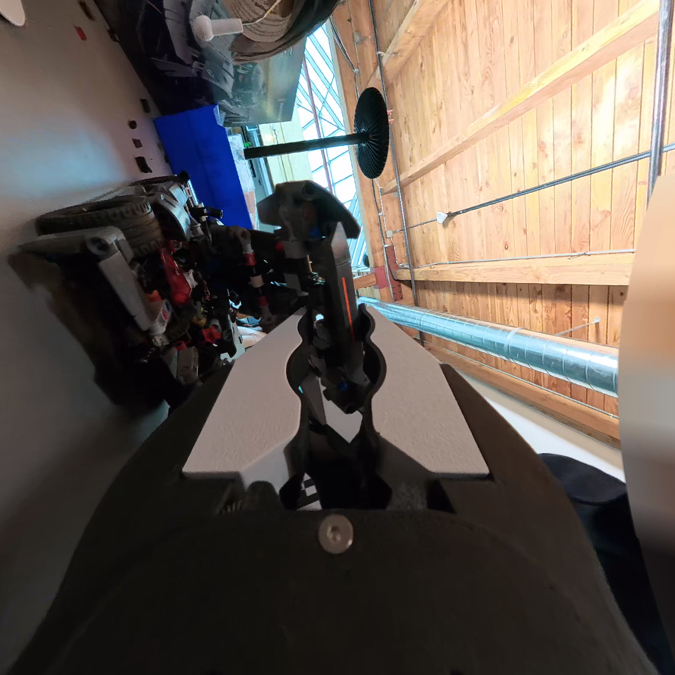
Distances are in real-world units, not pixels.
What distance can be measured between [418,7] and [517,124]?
1.526m

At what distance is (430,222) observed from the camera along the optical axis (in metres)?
3.745

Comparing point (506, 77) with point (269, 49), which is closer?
point (269, 49)

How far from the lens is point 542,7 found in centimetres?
194.8

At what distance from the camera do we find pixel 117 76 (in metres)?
0.318

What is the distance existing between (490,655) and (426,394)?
5.2cm

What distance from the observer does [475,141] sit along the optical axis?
2.701 m

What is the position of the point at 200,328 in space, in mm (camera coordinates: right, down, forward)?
(-98, -6, 203)

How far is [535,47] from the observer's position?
81.03 inches

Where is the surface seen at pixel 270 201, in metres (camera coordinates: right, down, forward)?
(-0.028, -0.057, 0.119)

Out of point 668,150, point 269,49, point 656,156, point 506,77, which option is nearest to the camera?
point 269,49

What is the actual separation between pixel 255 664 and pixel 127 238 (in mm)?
155

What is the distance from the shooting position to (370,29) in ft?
12.377

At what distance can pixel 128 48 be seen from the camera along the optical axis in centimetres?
38.8

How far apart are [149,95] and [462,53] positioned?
11.303 feet

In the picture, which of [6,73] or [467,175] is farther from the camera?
[467,175]

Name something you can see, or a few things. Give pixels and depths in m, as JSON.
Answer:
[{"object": "desk", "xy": [55, 146], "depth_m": 0.156}]

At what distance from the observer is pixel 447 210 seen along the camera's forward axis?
11.115ft
